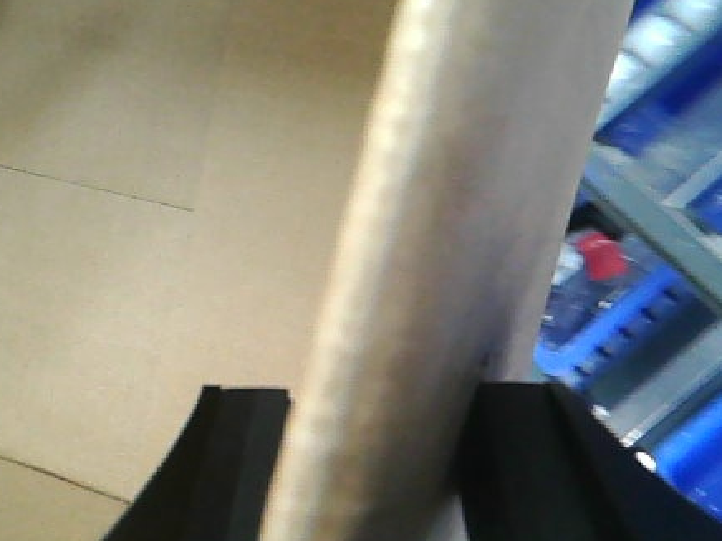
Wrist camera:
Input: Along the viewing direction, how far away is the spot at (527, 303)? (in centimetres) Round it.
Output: about 15 centimetres
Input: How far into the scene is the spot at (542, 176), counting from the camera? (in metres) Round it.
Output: about 0.12 metres
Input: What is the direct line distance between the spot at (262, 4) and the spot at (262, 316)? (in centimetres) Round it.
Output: about 13 centimetres
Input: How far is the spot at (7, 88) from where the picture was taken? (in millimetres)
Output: about 368 millimetres
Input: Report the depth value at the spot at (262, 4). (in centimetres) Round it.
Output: about 33 centimetres
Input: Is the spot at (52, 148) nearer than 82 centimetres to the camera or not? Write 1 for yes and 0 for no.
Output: 1
